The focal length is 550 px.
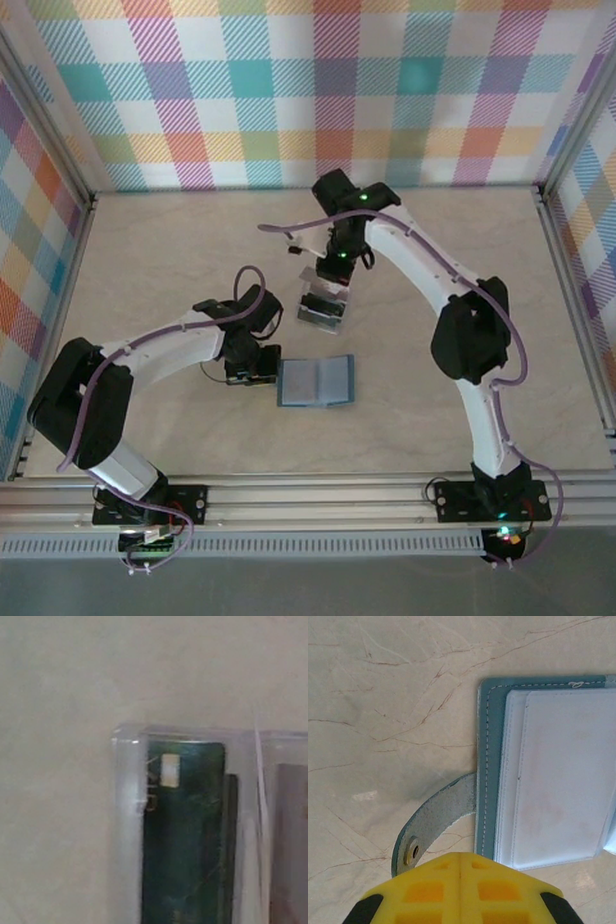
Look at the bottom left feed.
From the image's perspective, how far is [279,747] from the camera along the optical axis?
0.697ft

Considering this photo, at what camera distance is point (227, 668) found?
0.215 m

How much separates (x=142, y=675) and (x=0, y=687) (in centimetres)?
5.4

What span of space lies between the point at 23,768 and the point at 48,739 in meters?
0.015

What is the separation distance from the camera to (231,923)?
0.662 feet

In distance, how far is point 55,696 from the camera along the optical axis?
0.223m

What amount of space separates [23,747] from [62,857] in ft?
0.147

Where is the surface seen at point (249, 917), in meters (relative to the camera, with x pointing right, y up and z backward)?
(0.037, -0.058, -0.213)

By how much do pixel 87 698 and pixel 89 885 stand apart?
0.073 metres

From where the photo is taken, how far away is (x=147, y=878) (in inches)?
8.28

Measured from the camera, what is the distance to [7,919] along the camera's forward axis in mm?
229

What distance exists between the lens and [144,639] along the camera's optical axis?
21.8 centimetres

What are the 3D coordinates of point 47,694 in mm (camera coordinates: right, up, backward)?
(-39, 28, -224)

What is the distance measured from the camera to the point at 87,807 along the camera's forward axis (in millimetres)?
223

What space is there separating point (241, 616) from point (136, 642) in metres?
0.041

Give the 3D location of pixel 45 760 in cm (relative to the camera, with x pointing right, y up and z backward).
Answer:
(-4.1, 0.3, -22.5)

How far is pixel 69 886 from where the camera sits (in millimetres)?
226
